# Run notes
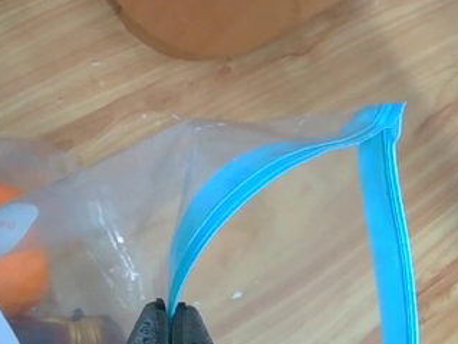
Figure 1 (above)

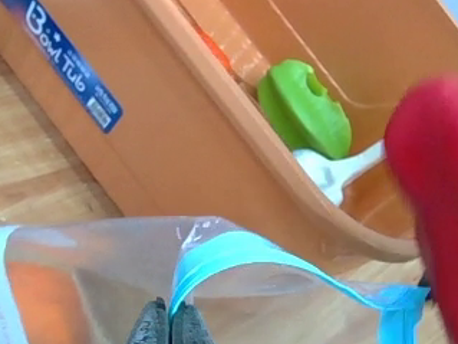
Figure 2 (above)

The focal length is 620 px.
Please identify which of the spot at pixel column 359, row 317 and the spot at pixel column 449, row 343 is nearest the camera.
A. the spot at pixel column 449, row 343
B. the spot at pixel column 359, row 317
A.
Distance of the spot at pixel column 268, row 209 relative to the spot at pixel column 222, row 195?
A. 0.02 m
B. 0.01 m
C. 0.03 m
C.
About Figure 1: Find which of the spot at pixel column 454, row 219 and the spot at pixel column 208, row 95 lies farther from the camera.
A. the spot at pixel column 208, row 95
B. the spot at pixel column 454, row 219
B.
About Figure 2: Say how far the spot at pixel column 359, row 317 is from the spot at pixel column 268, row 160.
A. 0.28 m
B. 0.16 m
A.
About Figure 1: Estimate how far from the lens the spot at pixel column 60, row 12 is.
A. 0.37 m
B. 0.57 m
A.
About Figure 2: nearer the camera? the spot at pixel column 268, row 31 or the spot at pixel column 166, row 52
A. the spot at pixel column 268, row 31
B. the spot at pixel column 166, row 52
B.
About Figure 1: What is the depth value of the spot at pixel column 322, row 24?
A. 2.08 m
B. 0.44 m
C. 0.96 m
B.
